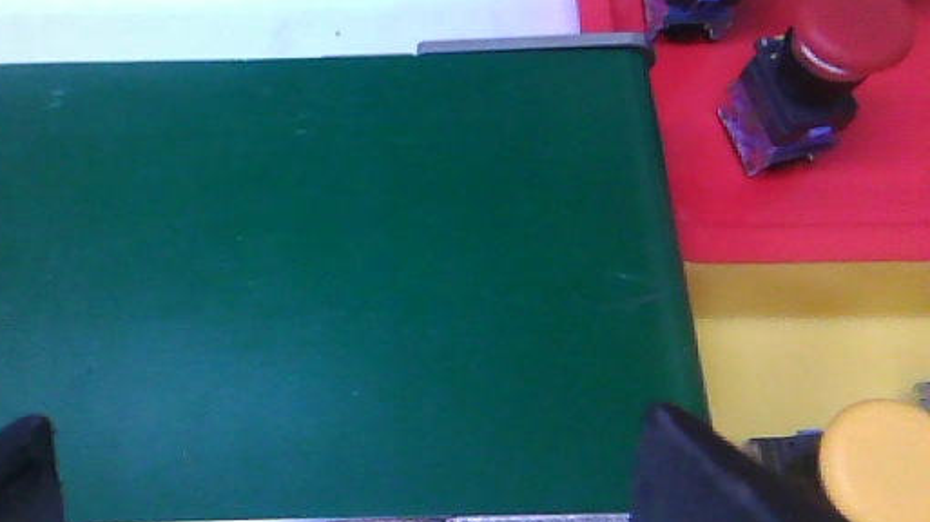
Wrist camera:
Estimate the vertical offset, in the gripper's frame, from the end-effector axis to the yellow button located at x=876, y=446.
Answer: The gripper should go 0.066 meters down.
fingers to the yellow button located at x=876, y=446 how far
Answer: 0.187 meters in a straight line.
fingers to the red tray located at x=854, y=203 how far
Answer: 0.305 meters in a straight line.
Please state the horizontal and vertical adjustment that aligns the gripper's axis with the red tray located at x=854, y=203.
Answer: It's 0.192 meters right and 0.039 meters down in the gripper's frame.
